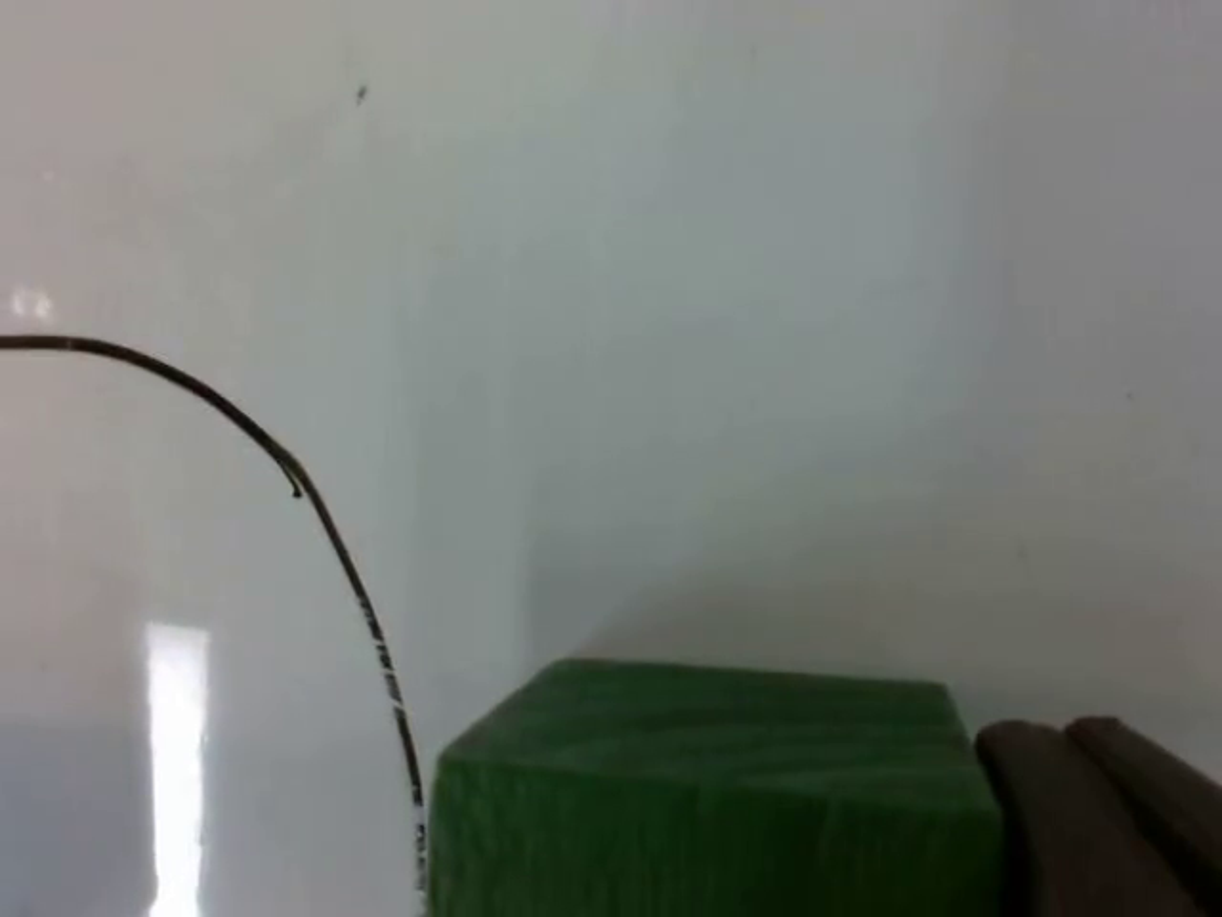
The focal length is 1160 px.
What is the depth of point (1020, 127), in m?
0.144
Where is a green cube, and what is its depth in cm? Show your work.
Position in the image: (625, 788)
Opposite edges: (434, 789), (988, 789)
Size in the image = 988 − 434 = 554 px
Actual size ≈ 5.1 cm
Depth = focal length × actual size / size in the image = 1160 × 5.1 / 554 = 10.7 cm
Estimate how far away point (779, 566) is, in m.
0.151
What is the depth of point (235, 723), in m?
0.168
